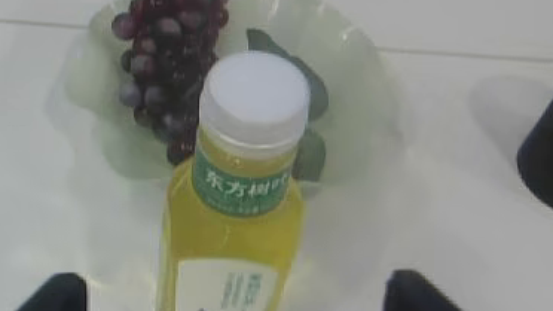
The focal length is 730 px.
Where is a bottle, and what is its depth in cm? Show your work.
Pixel: (235, 201)
Endpoints: (166, 207), (301, 221)
Apparent size = √((301 − 166)² + (221 − 207)²) = 136 px
Real size ≈ 5.6 cm
Depth = focal length × real size / apparent size = 730 × 5.6 / 136 = 30.1 cm
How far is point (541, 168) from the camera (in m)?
0.500
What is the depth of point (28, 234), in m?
0.445
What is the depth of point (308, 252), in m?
0.458
